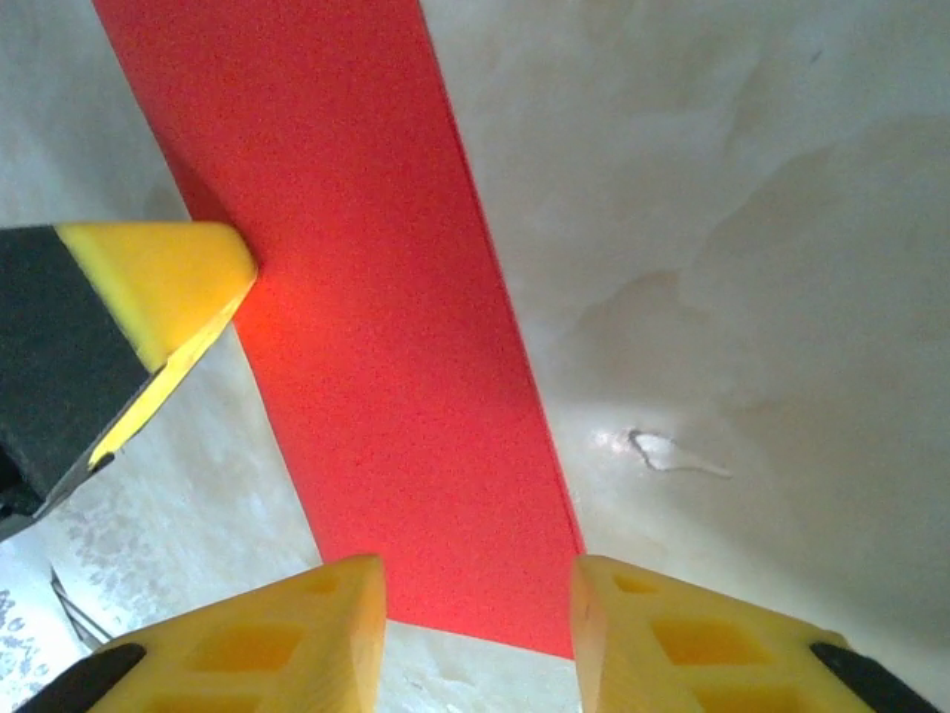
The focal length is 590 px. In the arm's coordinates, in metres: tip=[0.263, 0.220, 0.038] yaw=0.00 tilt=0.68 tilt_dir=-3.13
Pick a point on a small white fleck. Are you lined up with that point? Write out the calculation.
Small white fleck: at (653, 450)
Where the gripper would land if lowered straight down: (571, 494)
Gap right in the picture ≈ 0.014 m
Gap up in the picture ≈ 0.017 m
Picture right, in the arm's axes = (cos(yaw), sin(yaw)) = (cos(0.00), sin(0.00)) = (1.000, 0.000)
Picture up, in the arm's axes = (-sin(yaw), cos(yaw)) = (0.000, 1.000)
Move = gap right × picture right + gap up × picture up = 0.014 × (1.000, 0.000) + 0.017 × (0.000, 1.000) = (0.014, 0.017) m
New position = tip + move = (0.263, 0.220) + (0.014, 0.017) = (0.277, 0.237) m
Distance to move = √(0.014² + 0.017²) = 0.022 m
Lined up (within 0.02 m)? 0.022 ≥ 0.02, so no
